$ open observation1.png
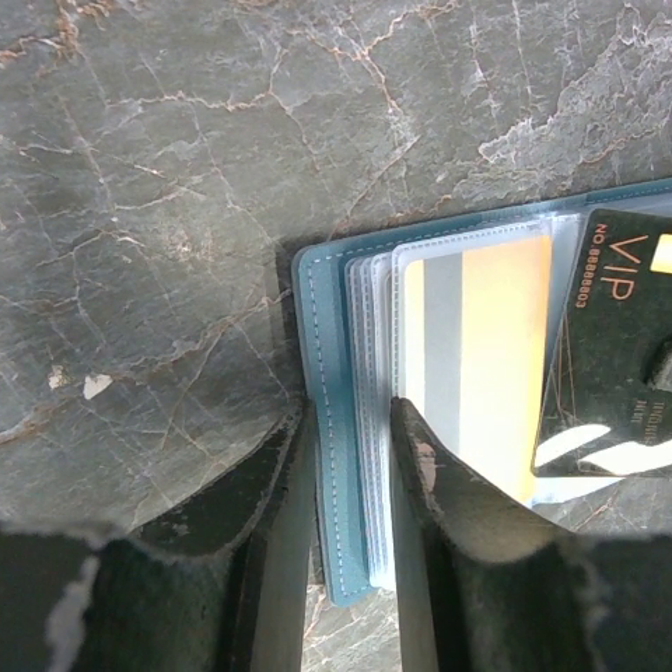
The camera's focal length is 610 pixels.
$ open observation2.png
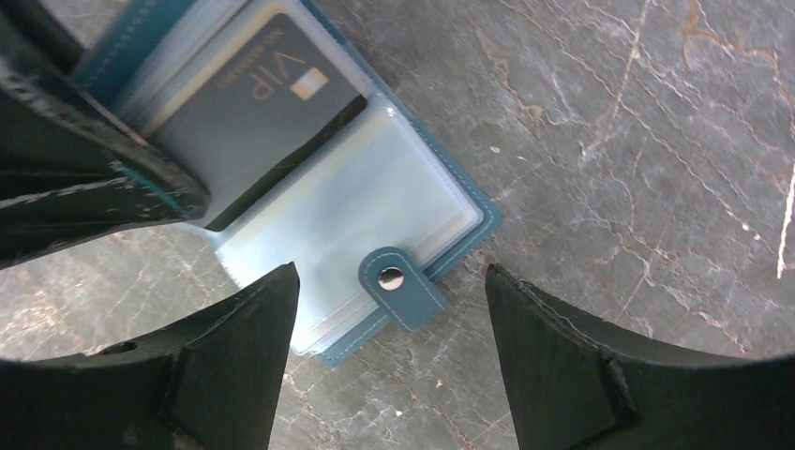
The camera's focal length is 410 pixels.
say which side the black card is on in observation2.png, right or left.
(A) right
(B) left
(B)
